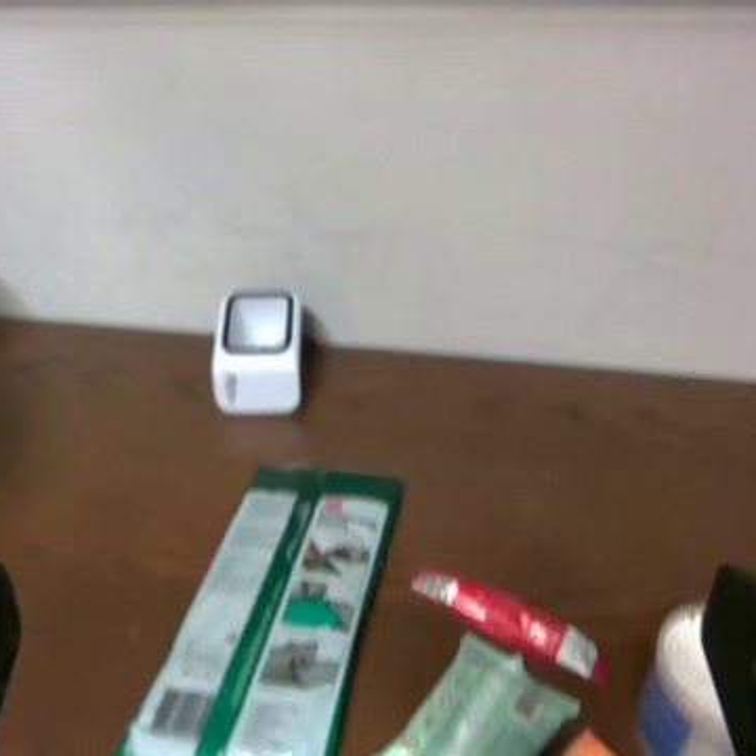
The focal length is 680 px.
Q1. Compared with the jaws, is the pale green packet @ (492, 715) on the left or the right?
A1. Right for the pale green packet @ (492, 715).

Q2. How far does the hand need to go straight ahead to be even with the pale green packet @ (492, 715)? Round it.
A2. 0.23 metres along the approach axis.

